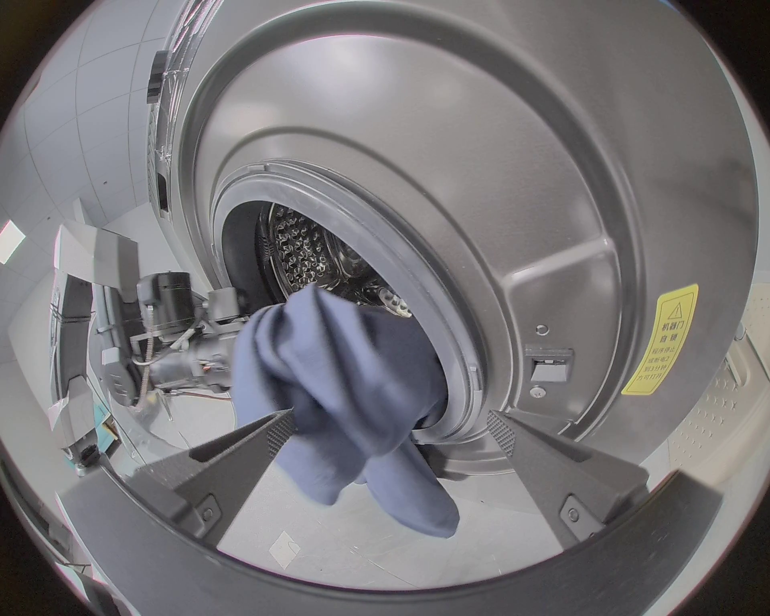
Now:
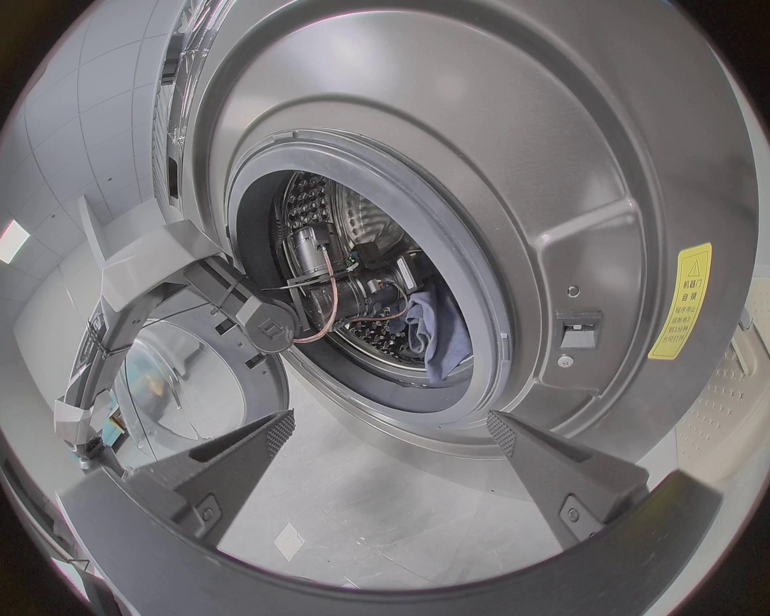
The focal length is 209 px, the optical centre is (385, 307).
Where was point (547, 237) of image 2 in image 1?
[515, 276]
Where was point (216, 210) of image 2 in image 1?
[204, 227]
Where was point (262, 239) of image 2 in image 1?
[248, 257]
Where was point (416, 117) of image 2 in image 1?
[379, 154]
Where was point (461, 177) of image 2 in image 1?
[426, 216]
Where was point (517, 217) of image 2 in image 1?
[483, 258]
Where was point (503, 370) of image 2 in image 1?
[476, 398]
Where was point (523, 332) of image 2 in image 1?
[493, 364]
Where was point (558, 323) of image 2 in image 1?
[527, 359]
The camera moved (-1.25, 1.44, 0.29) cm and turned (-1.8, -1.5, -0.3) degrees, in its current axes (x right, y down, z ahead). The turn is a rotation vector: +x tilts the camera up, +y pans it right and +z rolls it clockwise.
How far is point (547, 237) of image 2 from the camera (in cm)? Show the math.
In image 1: (515, 276)
Lens distortion: too large to triangulate
Estimated depth ≈ 6.7 cm
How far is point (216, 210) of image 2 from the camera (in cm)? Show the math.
In image 1: (204, 227)
Lens distortion: too large to triangulate
Estimated depth ≈ 20.3 cm
